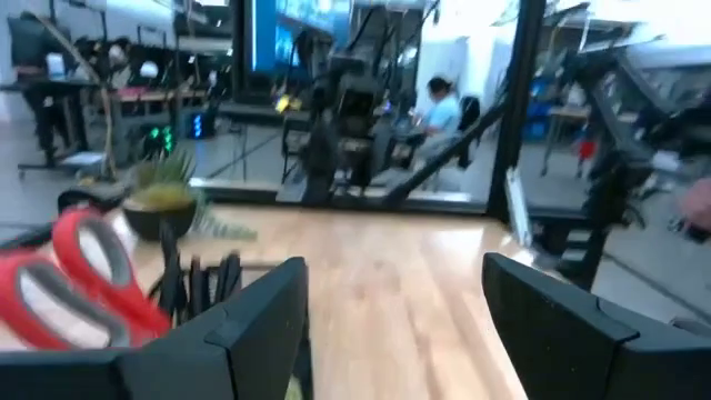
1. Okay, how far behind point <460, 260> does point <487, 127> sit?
0.126 m.
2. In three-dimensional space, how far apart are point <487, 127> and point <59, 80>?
4.231 m.
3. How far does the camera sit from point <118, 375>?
0.035 m.
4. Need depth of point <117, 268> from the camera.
0.188 m.
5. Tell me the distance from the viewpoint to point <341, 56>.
0.499 m.
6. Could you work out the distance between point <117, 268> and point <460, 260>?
0.439 m.
